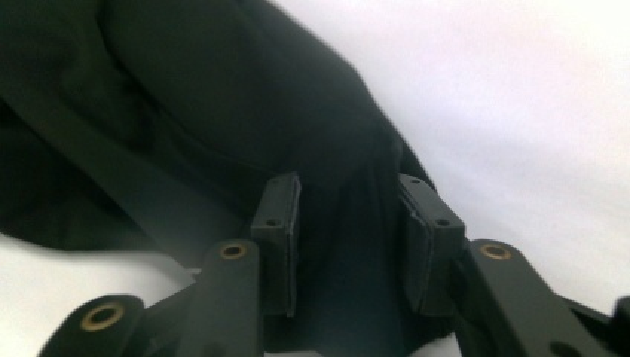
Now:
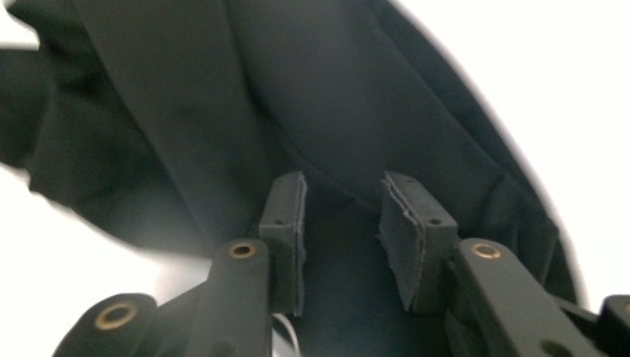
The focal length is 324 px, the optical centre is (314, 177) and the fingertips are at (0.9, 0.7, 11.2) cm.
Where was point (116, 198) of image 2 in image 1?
[42, 214]
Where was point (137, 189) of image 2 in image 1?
[61, 203]
